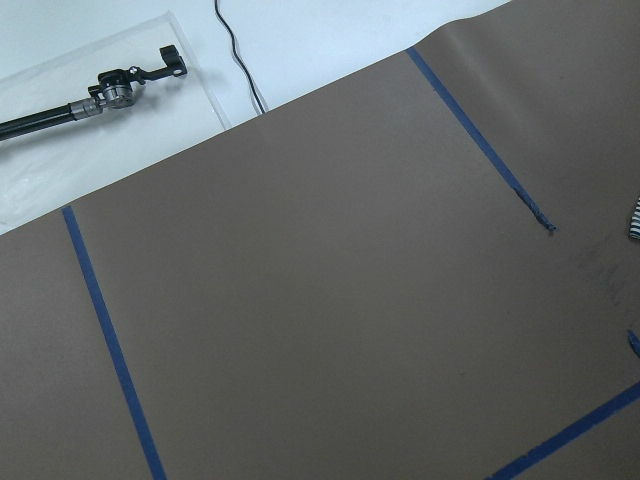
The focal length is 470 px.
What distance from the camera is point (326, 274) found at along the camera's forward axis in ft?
1.43

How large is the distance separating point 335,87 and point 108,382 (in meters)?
0.37

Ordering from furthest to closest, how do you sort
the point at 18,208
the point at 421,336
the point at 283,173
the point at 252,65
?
1. the point at 252,65
2. the point at 18,208
3. the point at 283,173
4. the point at 421,336

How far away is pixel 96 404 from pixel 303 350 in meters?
0.18

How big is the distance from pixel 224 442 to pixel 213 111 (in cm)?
42.3

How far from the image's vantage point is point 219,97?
0.63 meters

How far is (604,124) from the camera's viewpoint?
476mm

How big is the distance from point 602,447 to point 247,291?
1.062ft

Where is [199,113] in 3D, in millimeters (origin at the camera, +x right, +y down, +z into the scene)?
(-162, -174, 625)

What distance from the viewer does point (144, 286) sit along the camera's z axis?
0.44 metres

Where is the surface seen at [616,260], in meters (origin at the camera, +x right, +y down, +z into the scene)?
(0.272, 0.016, 0.425)

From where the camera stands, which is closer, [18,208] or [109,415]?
[109,415]

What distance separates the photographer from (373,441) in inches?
15.07

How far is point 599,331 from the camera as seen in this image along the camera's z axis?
0.40 metres

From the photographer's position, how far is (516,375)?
39.5 centimetres

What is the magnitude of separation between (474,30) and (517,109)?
0.11 meters

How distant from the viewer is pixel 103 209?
46.8 centimetres

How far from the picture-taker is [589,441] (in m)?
0.37

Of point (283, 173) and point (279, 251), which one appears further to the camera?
point (283, 173)

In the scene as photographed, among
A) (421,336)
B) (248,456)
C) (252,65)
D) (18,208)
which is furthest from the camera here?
(252,65)

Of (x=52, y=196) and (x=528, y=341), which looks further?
(x=52, y=196)

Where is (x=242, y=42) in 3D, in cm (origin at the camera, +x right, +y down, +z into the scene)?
(-11.1, -28.6, 66.5)

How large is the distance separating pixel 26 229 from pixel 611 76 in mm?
629
